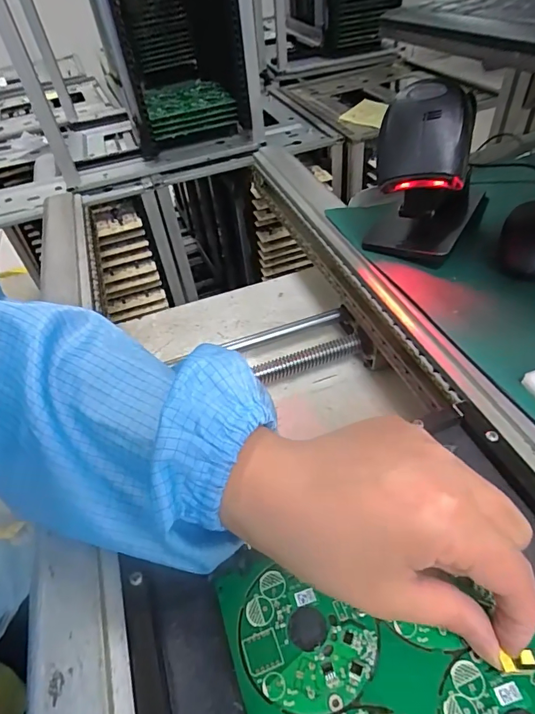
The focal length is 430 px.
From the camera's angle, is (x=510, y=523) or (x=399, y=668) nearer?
(x=510, y=523)

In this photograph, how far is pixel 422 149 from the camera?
12.64 inches

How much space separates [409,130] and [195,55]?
0.880m

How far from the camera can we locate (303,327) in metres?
0.473

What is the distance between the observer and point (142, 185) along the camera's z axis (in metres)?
0.663

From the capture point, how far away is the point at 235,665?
0.205m

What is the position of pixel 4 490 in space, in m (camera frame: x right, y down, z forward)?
(-0.154, 0.078, 0.251)

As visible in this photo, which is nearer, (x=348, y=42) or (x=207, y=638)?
(x=207, y=638)

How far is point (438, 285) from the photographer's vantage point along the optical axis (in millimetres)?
370

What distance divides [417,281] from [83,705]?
1.182 feet

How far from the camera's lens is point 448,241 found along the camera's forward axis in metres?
0.388

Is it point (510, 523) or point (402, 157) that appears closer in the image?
point (510, 523)

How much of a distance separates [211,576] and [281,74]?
1089 mm

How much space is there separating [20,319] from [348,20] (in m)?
1.145

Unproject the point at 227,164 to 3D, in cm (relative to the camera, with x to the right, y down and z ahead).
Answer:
(-6.3, -30.4, 67.7)

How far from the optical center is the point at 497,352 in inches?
12.22

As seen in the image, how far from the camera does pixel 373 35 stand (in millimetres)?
1031

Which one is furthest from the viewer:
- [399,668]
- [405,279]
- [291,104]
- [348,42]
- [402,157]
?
[348,42]

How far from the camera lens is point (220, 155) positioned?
0.695 m

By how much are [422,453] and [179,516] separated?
0.116 meters

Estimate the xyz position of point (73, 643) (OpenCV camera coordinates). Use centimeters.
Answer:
(-9.4, 14.0, 20.9)

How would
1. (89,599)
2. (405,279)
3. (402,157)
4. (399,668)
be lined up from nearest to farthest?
(399,668)
(89,599)
(402,157)
(405,279)

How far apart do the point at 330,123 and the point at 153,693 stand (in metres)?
0.831
